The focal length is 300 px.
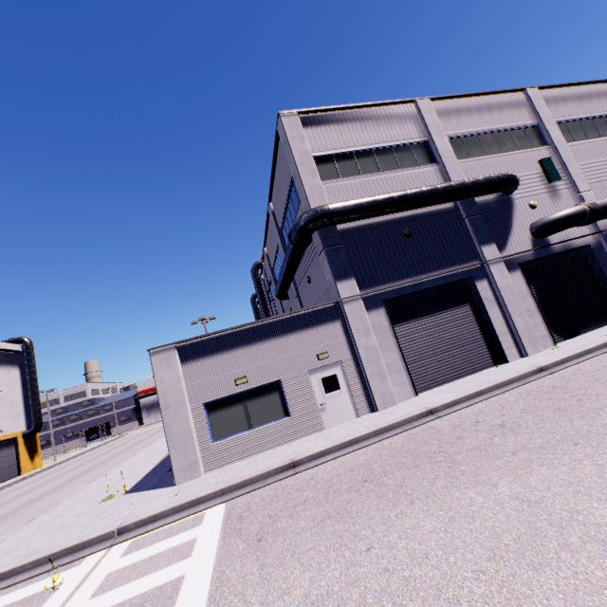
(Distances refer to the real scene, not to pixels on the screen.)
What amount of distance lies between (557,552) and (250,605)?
13.2ft

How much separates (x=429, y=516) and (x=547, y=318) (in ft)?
49.8

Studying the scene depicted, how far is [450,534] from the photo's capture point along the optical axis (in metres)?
4.47

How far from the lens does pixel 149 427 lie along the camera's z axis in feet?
203

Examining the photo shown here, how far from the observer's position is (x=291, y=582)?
14.7 feet

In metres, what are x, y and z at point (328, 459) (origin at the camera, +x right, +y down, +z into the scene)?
(0.76, 4.72, 9.18)

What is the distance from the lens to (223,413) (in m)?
11.8

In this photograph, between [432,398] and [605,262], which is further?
[605,262]

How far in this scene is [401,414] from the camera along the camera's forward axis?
1087cm

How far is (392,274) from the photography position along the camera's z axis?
14.4 meters

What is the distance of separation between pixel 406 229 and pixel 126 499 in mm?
16146

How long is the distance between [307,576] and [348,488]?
2634 mm

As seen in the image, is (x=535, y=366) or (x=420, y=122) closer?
(x=535, y=366)

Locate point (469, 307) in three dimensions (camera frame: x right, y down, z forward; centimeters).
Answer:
(823, 21, 1501)

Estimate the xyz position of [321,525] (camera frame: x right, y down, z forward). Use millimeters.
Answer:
(351, 4217, 5754)

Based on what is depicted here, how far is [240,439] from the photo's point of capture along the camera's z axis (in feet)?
37.8

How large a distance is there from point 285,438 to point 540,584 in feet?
30.8

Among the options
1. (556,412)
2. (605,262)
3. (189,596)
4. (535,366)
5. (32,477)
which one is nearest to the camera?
(189,596)

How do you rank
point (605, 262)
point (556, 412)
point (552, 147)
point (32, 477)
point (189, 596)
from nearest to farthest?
point (189, 596) < point (556, 412) < point (605, 262) < point (552, 147) < point (32, 477)

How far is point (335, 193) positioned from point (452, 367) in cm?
997

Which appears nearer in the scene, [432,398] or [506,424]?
[506,424]

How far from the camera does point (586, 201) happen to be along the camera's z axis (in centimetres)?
1748

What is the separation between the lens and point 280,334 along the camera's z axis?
503 inches
